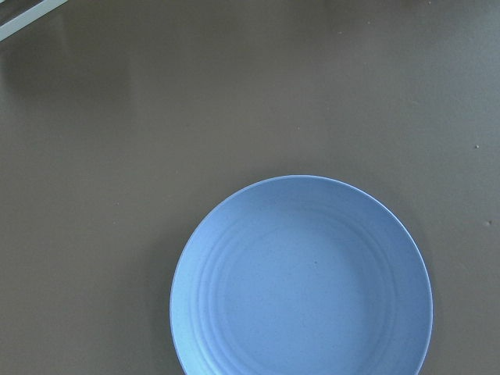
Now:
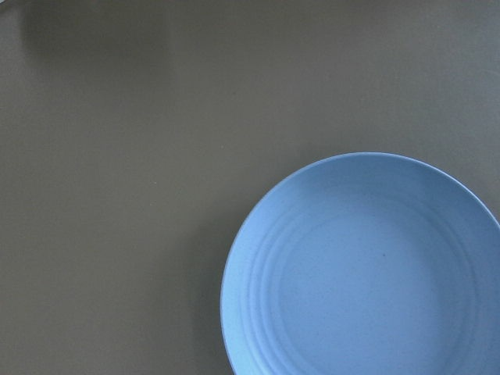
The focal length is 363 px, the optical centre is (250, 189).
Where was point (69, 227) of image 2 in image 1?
[44, 242]
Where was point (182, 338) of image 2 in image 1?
[142, 338]
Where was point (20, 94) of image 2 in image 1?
[2, 127]
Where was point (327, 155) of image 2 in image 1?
[268, 176]
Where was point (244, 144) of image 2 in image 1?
[195, 168]
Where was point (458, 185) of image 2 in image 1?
[377, 202]
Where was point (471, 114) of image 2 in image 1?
[393, 139]
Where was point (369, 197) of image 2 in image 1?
[303, 212]
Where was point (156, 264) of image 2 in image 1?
[119, 273]
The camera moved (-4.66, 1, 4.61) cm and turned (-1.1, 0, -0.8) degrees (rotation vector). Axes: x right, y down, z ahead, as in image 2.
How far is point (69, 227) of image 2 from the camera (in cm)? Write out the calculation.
In image 1: (44, 242)
Lens distortion: small
Without the rotation = (44, 242) rotated by (1.1, 0, 0.8) degrees = (44, 232)
Parallax in x = 44 - 69 = -25 px
Pixels from centre = 44 - 250 = -206 px
Depth = (focal length * move right - pixels from centre * move ahead) / parallax = (363 * (-4.66) - (-206) * 4.61) / (-25) = (-1691.58 - (-949.66)) / (-25) = -741.92 / (-25) = 29.7 cm
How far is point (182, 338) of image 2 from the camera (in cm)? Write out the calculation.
In image 1: (142, 338)
Lens distortion: small
Without the rotation = (142, 338) rotated by (1.1, 0, 0.8) degrees = (141, 328)
Parallax in x = 141 - 182 = -41 px
Pixels from centre = 141 - 250 = -109 px
Depth = (focal length * move right - pixels from centre * move ahead) / parallax = (363 * (-4.66) - (-109) * 4.61) / (-41) = (-1691.58 - (-502.49)) / (-41) = -1189.09 / (-41) = 29.0 cm
